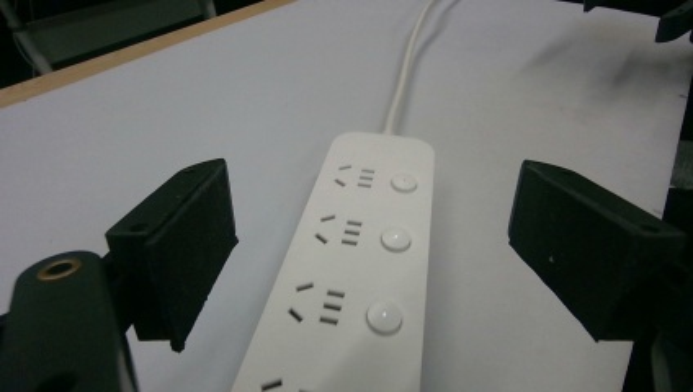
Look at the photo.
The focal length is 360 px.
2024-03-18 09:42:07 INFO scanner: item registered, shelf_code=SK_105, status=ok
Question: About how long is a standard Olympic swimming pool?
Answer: A standard Olympic swimming pool is 50 metres long.

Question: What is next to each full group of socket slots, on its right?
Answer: a round white button

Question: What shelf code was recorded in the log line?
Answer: The shelf code recorded was SK_105.

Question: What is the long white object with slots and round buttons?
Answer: It is a power strip.

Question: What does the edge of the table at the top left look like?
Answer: It has a light brown, wood-coloured border.

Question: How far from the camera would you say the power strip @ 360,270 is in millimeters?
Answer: 166 millimetres.

